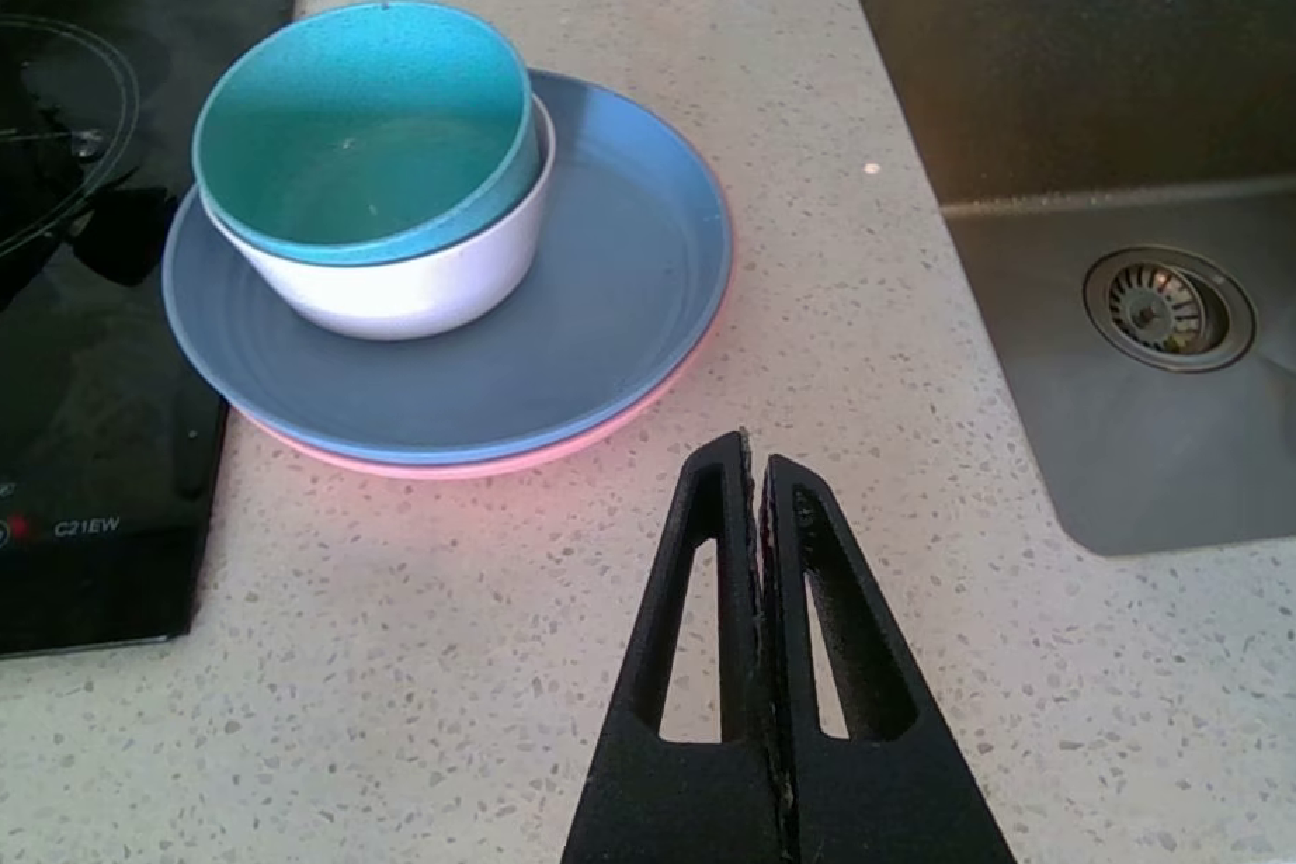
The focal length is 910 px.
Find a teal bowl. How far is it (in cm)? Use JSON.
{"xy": [365, 136], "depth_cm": 35.6}
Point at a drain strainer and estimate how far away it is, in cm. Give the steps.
Position in the image: (1170, 309)
Edges: (1087, 310), (1251, 310)
Size in pixels = 1251 − 1087 = 164 px
Physical size ≈ 11.2 cm
Distance from the camera = focal length × physical size / size in pixels = 910 × 11.2 / 164 = 62.1 cm
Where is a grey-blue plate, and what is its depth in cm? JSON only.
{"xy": [478, 394], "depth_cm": 32.4}
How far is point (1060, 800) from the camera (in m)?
0.26
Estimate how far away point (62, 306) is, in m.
0.36
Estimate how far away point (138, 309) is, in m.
0.36
